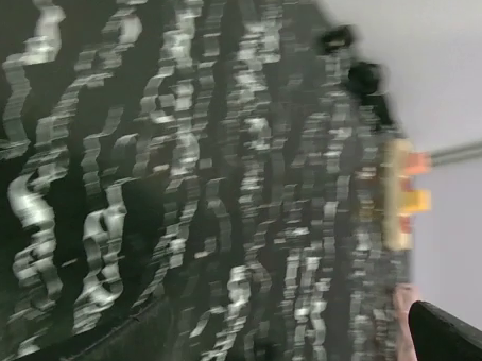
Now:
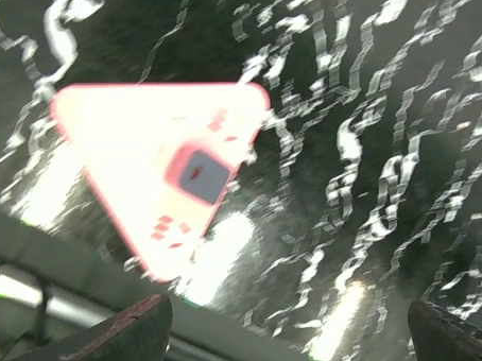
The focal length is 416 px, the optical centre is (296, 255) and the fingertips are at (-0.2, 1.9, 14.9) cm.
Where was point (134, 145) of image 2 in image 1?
out of view
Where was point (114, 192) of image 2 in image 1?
out of view
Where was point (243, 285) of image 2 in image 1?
out of view
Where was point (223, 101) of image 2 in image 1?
out of view
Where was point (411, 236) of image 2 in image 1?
[140, 293]
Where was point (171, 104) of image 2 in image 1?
out of view
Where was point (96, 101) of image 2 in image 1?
out of view
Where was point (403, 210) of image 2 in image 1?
[125, 268]
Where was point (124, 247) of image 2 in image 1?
out of view
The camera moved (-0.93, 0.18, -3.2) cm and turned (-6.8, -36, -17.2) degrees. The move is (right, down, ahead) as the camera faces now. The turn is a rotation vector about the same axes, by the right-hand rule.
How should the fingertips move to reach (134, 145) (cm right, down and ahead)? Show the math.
Match in image 1: out of view, so can't triangulate
Depth by eye ~ 25.7 cm
Right of the camera = (x - centre x) * depth / focal length = (134 - 296) * 25.7 / 416 = -10.0 cm
Down from the camera = (y - centre y) * depth / focal length = (145 - 255) * 25.7 / 416 = -6.8 cm
From the fingertips = (right, down, depth) - fingertips = (-10.0, -6.8, 25.7) - (-0.2, 1.9, 14.9) = (-9.8, -8.7, 10.8) cm
Between the fingers? no
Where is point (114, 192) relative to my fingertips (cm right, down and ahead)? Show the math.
Match in image 1: out of view, so can't triangulate
Depth by eye ~ 25.8 cm
Right of the camera = (x - centre x) * depth / focal length = (114 - 296) * 25.8 / 416 = -11.3 cm
Down from the camera = (y - centre y) * depth / focal length = (192 - 255) * 25.8 / 416 = -3.9 cm
From the fingertips = (right, down, depth) - fingertips = (-11.3, -3.9, 25.8) - (-0.2, 1.9, 14.9) = (-11.1, -5.8, 10.9) cm
Between the fingers? no
